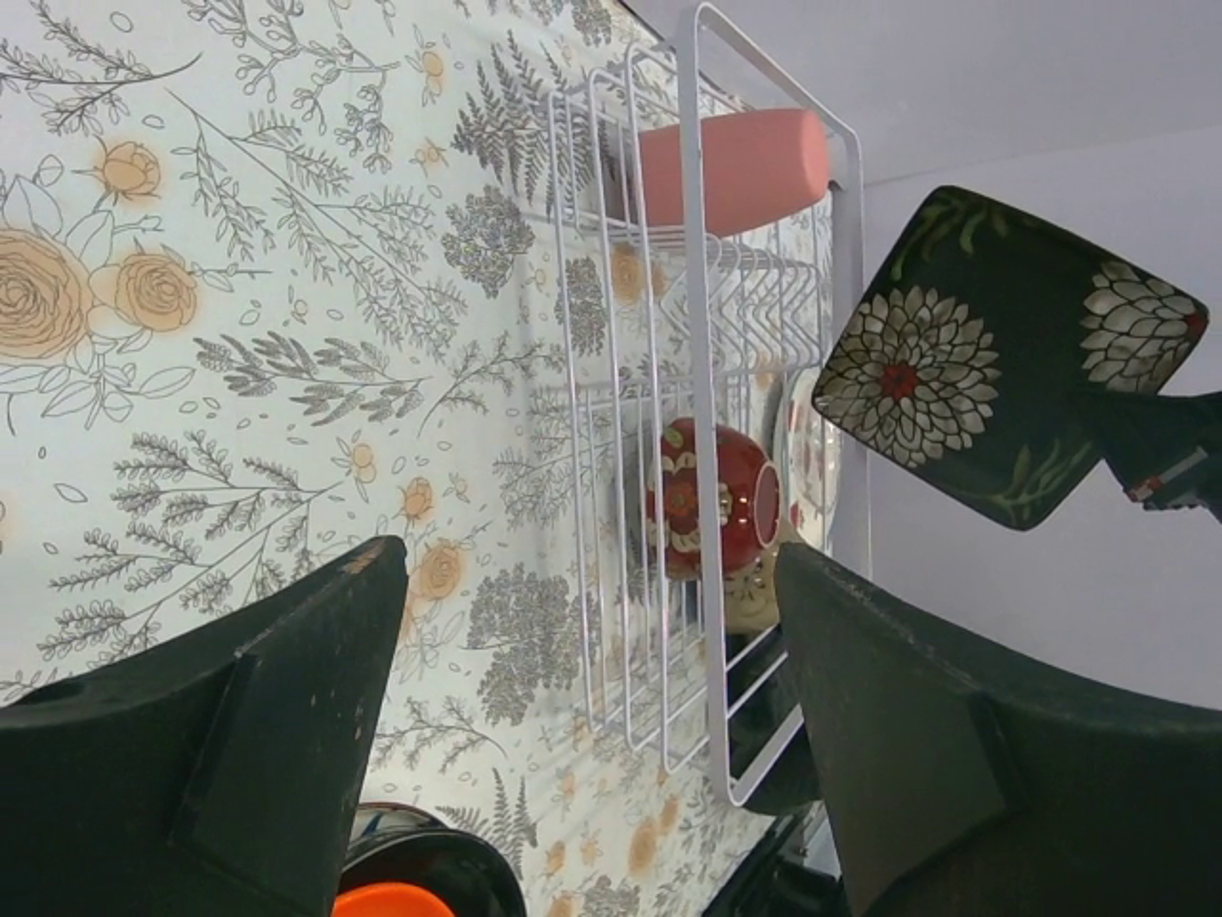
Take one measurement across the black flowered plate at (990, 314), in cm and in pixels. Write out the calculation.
Physical span: about 18.8 cm
Opposite edges: (932, 482), (1079, 236)
Span in the image = sqrt((1079 - 932)^2 + (482 - 236)^2) = 287 px
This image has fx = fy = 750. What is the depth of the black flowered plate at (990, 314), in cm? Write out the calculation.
Distance from the camera = focal length * physical span / span in the image = 750 * 18.8 / 287 = 49.1 cm
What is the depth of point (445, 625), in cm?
37.2
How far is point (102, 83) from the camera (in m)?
0.238
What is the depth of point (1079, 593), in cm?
85.0
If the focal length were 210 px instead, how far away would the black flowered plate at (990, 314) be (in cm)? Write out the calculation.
Distance from the camera = focal length * physical span / span in the image = 210 * 18.8 / 287 = 13.8 cm
